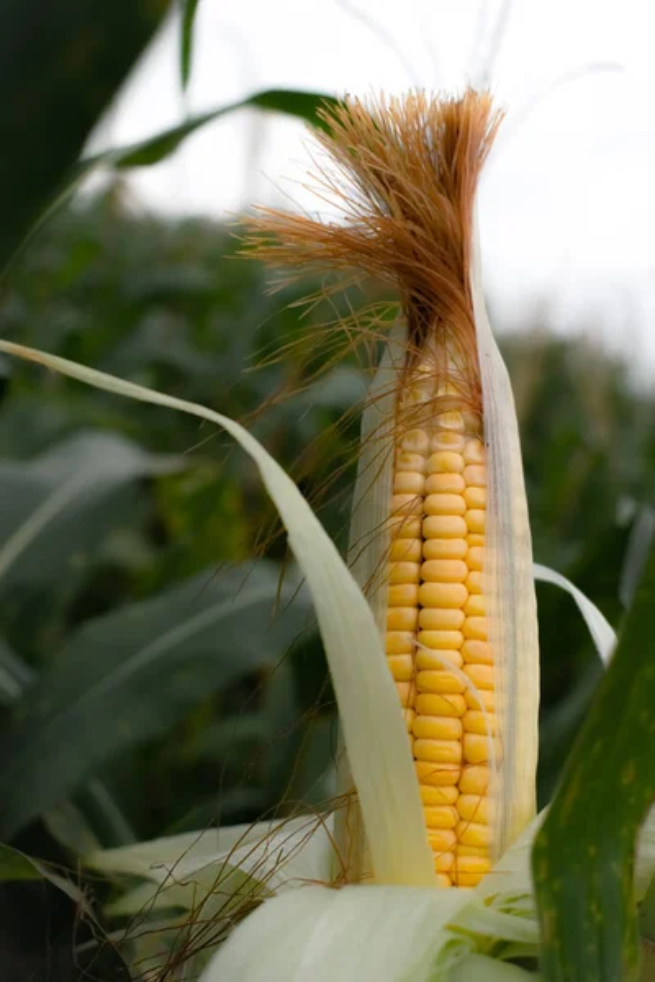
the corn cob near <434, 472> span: 24.0 cm
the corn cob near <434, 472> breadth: 5.1 cm
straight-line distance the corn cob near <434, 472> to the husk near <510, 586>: 4.2 cm
